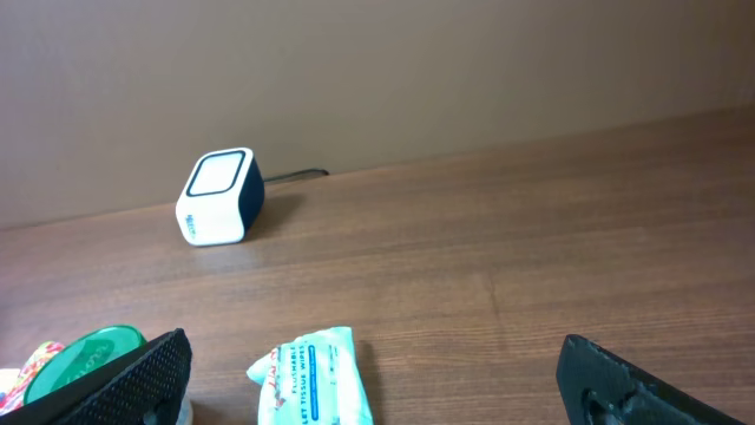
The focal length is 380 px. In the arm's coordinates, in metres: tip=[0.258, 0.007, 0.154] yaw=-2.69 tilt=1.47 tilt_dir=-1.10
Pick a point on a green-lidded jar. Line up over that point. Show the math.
Green-lidded jar: at (111, 341)
Going straight down, the gripper lands: below the picture
Error right in the picture: about -0.188 m
Error up in the picture: about 0.103 m
Picture right, in the arm's axes = (cos(yaw), sin(yaw)) = (cos(-2.69), sin(-2.69)) = (-0.900, -0.436)
Picture up, in the arm's axes = (-sin(yaw), cos(yaw)) = (0.436, -0.900)
Move = error right * picture right + error up * picture up = -0.188 * (-0.900, -0.436) + 0.103 * (0.436, -0.900) = (0.214, -0.011) m
Target = tip + move = (0.258, 0.007) + (0.214, -0.011) = (0.472, -0.004) m
Distance to move = sqrt(0.214^2 + (-0.011)^2) = 0.214 m
Already lined up (within 0.02 m)? 0.214 >= 0.02, so no
